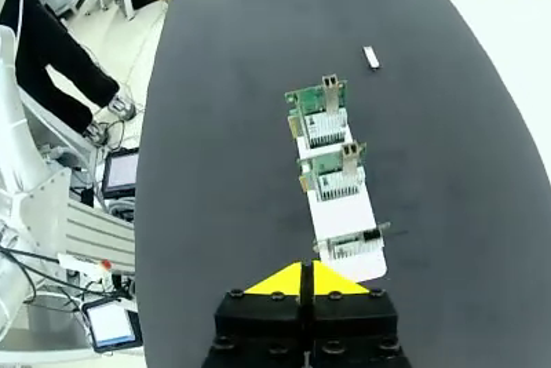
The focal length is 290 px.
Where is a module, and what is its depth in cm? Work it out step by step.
Location: (316, 117)
Opposite edges: (290, 114), (345, 108)
Size in the image = √((345 − 290)² + (114 − 108)²) = 55 px
Actual size ≈ 6.3 cm
Depth = focal length × actual size ÷ size in the image = 290 × 6.3 ÷ 55 = 33.2 cm
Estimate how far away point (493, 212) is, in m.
0.361
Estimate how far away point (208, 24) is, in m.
0.575
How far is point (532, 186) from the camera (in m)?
0.367
